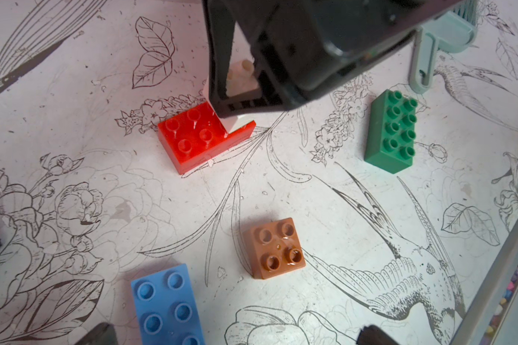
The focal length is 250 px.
Q1. Pulling a string tight with the green brick at (391, 125) as the anchor and the blue brick at (167, 313) as the far end, which way does it stretch in the image, right or left?
A1. left

Q2. If the blue brick at (167, 313) is struck on the side facing toward the green brick at (391, 125), which way does it get knocked from the camera's view, right or left?
A2. left

Q3. Would a camera move just long enough to touch the green brick at (391, 125) be too short to touch the blue brick at (167, 313)?
A3. no

